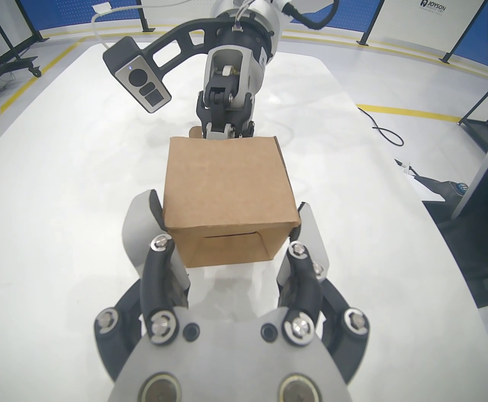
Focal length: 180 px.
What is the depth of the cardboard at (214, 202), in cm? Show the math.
Physical size ≈ 7.5 cm
Edge pixels: (163, 202), (295, 202)
Size in pixels = 295 - 163 = 132 px
Distance from the camera = focal length · physical size / size in pixels = 180 · 7.5 / 132 = 10.2 cm
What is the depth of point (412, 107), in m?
1.509
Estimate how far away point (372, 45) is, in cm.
237.9
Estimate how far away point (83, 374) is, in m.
0.114
